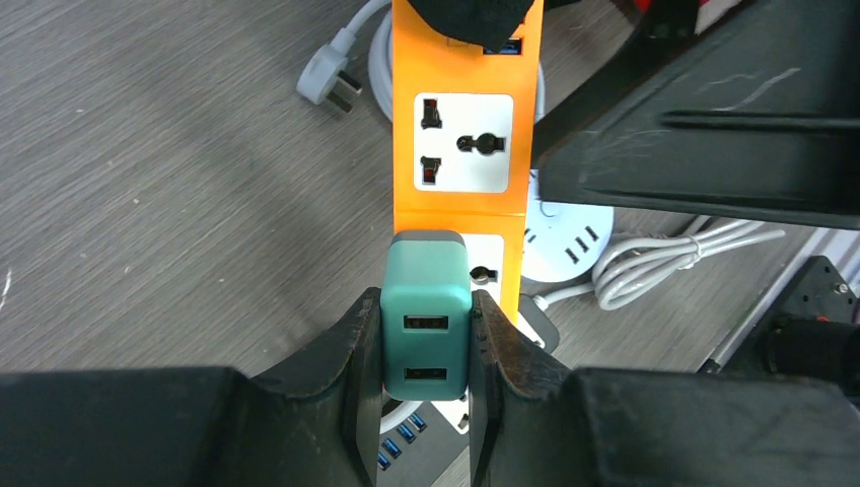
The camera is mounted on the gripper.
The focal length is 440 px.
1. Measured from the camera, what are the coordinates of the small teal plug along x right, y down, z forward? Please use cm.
-0.1, 2.0, 12.3
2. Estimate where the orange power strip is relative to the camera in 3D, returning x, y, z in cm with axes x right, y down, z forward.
1.1, -3.5, 15.0
